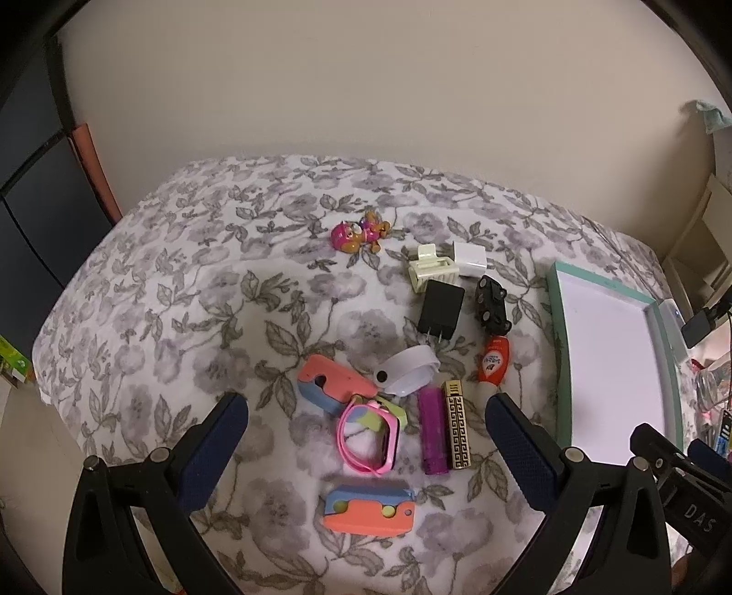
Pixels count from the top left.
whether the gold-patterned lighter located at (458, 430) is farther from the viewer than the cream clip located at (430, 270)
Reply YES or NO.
NO

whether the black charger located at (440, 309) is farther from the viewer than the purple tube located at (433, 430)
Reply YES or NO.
YES

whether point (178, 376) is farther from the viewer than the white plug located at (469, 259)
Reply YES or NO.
NO

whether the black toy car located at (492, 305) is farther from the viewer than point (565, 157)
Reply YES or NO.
NO

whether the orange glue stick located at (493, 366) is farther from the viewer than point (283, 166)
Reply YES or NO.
NO

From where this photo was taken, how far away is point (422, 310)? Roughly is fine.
Approximately 11 in

